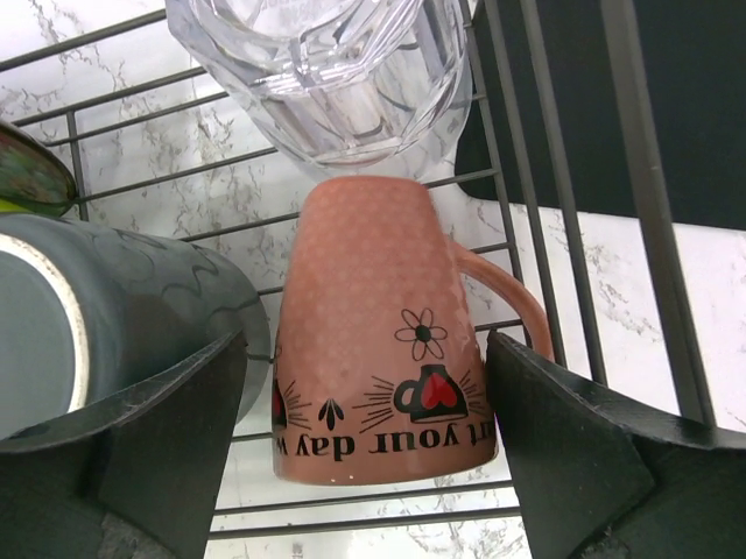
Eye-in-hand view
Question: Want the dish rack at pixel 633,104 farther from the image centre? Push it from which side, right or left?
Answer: Left

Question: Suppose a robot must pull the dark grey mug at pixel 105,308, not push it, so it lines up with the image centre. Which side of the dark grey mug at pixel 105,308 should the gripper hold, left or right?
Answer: Right

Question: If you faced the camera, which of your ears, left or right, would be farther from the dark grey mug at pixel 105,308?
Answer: Left

